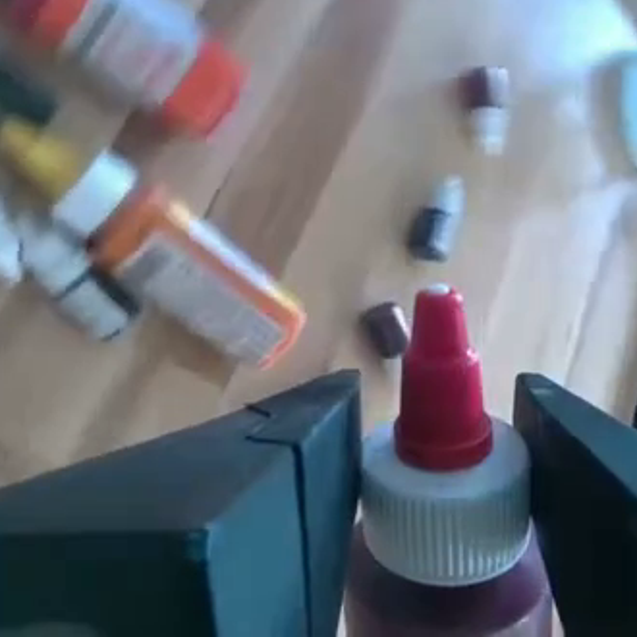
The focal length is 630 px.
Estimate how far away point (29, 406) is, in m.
0.214
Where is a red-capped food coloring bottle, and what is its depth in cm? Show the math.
Pixel: (437, 454)
Edges: (363, 461), (527, 461)
Size in the image = 527 − 363 = 164 px
Real size ≈ 2.4 cm
Distance from the camera = focal length × real size ÷ size in the image = 630 × 2.4 ÷ 164 = 9.2 cm
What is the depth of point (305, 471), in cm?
6.6
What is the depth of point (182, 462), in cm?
6.0
